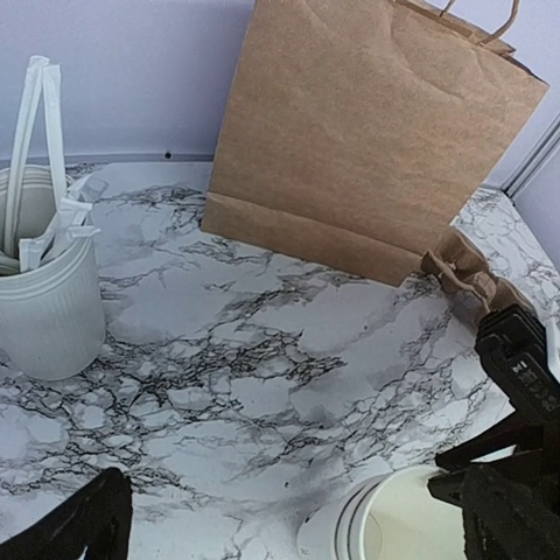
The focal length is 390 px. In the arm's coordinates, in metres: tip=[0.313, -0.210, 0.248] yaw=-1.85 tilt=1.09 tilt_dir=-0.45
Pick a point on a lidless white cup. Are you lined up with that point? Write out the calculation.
Lidless white cup: pixel (44, 315)
Going straight down, the gripper lands at: (203, 521)
Offset right in the image ≈ -0.132 m
Offset up in the image ≈ 0.111 m
Image right, in the arm's axes = (cos(yaw), sin(yaw)) = (cos(-1.85), sin(-1.85)) = (-0.276, -0.961)
Image up, in the arm's axes = (-sin(yaw), cos(yaw)) = (0.961, -0.276)
Move = offset right × image right + offset up × image up = -0.132 × (-0.276, -0.961) + 0.111 × (0.961, -0.276) = (0.143, 0.096) m
Goal = tip + move = (0.313, -0.210) + (0.143, 0.096) = (0.456, -0.114) m
Distance to move = √(0.143² + 0.096²) = 0.172 m
Lined up (within 0.02 m)? 0.172 ≥ 0.02, so no
